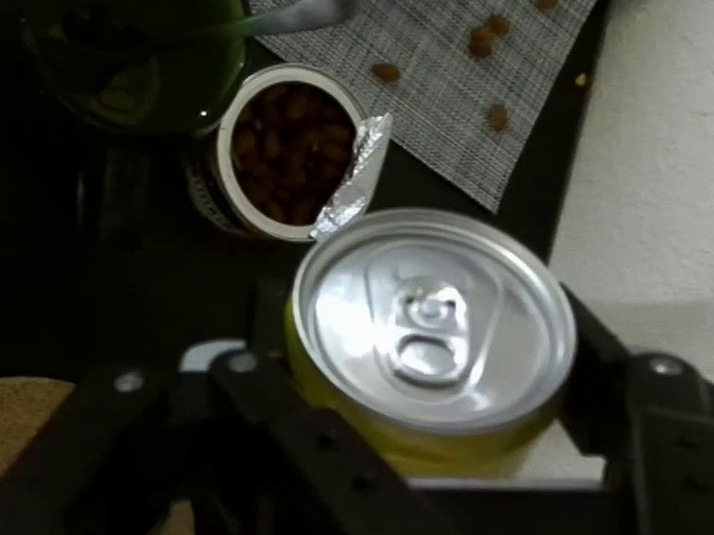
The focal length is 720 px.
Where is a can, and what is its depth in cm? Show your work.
Pixel: (430, 323)
Endpoints: (313, 248), (548, 424)
Size in the image = √((548 - 313)² + (424 - 248)²) = 294 px
Real size ≈ 5.8 cm
Distance from the camera = focal length · real size / size in the image = 720 · 5.8 / 294 = 14.2 cm
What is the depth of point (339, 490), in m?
0.09
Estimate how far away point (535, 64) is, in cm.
48.4
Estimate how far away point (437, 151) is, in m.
0.45
